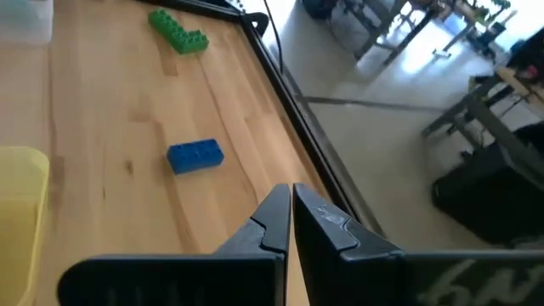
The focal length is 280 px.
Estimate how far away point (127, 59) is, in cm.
41.8
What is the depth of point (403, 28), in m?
3.629
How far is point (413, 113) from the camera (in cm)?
289.1
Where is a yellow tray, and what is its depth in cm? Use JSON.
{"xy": [23, 161], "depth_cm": 22.5}
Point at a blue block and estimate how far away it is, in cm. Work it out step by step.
Position in the image: (191, 156)
Opposite edges: (168, 161), (220, 149)
Apparent size = √((220 - 168)² + (161 - 149)²) = 53 px
Physical size ≈ 6.6 cm
Depth = focal length · physical size / apparent size = 280 · 6.6 / 53 = 34.9 cm
